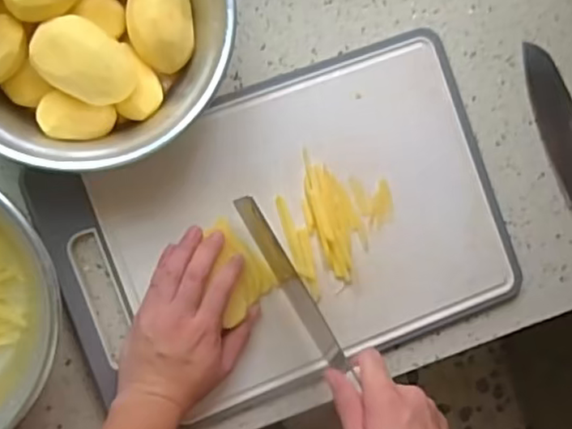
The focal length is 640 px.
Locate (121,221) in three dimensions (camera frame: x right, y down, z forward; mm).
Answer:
(-154, 6, 593)

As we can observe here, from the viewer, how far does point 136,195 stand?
59.6 cm

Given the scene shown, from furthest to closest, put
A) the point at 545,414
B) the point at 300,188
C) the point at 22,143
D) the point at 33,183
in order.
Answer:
the point at 545,414, the point at 300,188, the point at 33,183, the point at 22,143

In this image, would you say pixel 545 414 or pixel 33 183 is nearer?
pixel 33 183

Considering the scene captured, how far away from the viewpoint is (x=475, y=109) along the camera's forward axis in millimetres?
654

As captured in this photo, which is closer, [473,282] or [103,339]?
[103,339]

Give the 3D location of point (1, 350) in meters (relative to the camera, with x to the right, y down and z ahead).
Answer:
(-0.252, 0.120, 0.563)

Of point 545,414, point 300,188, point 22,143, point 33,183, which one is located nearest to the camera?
point 22,143

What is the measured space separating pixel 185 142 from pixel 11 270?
7.61 inches

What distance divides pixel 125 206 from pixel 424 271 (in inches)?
11.87

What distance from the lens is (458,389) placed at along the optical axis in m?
1.542

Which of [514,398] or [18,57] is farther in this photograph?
[514,398]

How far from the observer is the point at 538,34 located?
0.666 meters

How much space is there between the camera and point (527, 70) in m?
0.662

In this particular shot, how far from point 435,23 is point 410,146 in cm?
13.0

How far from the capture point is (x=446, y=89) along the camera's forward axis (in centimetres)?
64.3

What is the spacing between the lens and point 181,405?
21.71 inches

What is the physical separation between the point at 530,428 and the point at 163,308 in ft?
4.093

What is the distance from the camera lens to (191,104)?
53.9 cm

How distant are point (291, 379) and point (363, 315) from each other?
9.5 centimetres

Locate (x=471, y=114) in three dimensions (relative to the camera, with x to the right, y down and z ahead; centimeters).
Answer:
(18.9, -10.3, 65.4)

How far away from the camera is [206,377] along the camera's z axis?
560mm

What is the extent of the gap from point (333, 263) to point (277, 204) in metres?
0.079
